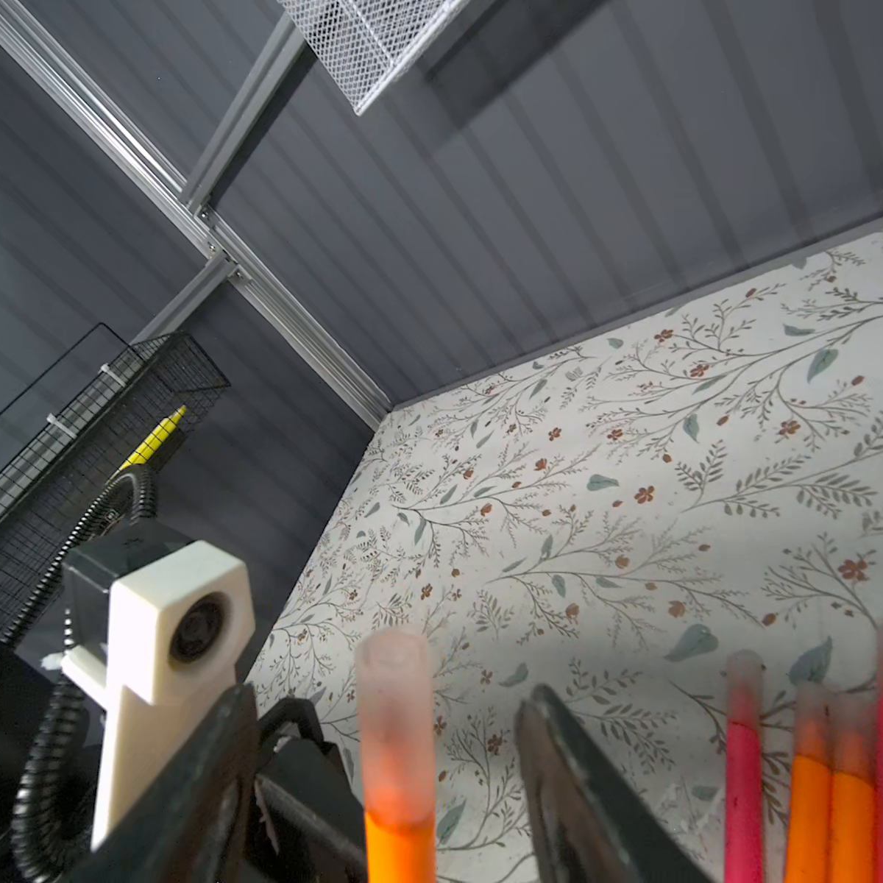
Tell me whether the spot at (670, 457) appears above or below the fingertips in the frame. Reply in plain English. In the frame, the spot at (670, 457) is above the fingertips.
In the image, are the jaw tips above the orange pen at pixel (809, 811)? Yes.
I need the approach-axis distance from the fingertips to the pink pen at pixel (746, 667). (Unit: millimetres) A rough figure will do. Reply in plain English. Approximately 131 millimetres.
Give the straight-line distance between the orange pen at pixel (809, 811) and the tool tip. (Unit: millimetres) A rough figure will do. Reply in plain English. That's about 259 millimetres.
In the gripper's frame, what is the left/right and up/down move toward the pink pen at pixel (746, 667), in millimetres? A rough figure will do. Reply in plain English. Move the gripper 207 millimetres to the right and 152 millimetres down.
